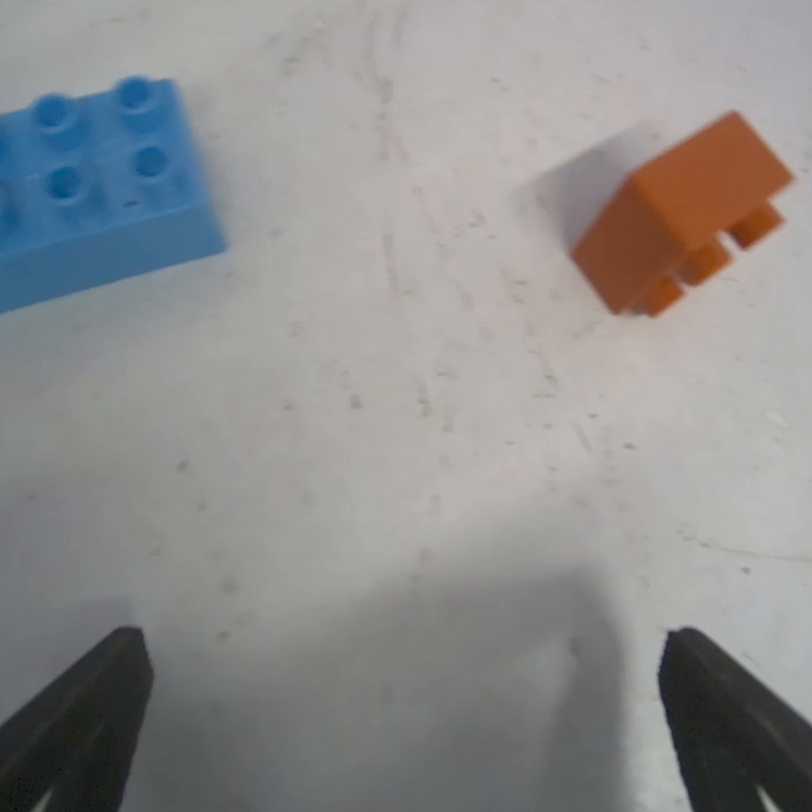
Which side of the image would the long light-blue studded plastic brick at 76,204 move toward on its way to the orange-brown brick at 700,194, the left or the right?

right

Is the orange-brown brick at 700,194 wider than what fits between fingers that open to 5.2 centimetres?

no

